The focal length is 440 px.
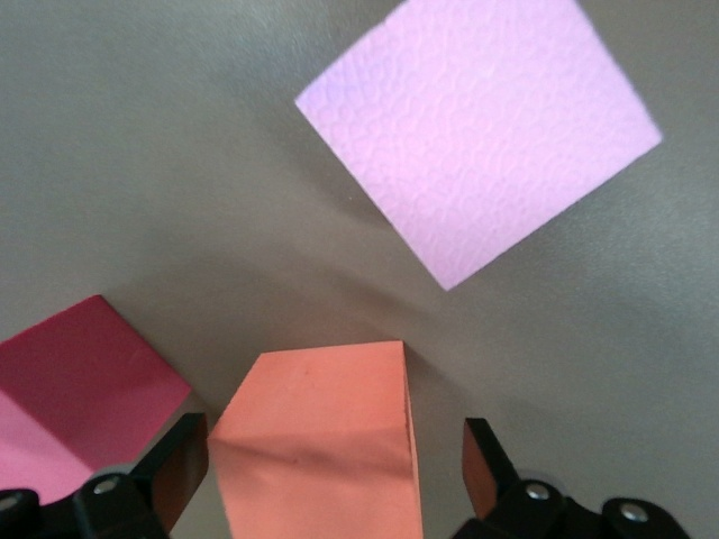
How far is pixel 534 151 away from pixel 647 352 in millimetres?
122

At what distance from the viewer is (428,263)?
110mm

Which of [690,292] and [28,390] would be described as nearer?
[28,390]

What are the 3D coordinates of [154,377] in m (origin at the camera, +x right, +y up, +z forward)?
(-0.089, -0.044, 0.184)

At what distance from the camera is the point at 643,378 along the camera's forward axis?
0.178 metres

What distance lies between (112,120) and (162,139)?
0.021 meters

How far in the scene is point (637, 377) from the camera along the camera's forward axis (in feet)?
0.583

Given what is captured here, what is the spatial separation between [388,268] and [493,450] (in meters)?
0.077

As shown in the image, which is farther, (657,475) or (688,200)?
(657,475)

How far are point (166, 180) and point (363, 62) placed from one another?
10.8cm

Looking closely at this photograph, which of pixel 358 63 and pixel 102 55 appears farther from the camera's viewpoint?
pixel 102 55

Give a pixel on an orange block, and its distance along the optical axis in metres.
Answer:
(319,438), 0.129 metres

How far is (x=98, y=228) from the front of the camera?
0.180 m

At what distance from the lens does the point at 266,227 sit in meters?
0.174

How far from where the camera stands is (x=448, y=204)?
0.344 feet

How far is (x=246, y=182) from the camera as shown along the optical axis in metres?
0.170

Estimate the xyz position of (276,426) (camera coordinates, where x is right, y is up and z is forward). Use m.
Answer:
(-0.027, -0.047, 0.135)

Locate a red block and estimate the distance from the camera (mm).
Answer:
(83, 371), 161 mm

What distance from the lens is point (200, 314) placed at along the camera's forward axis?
0.187 m
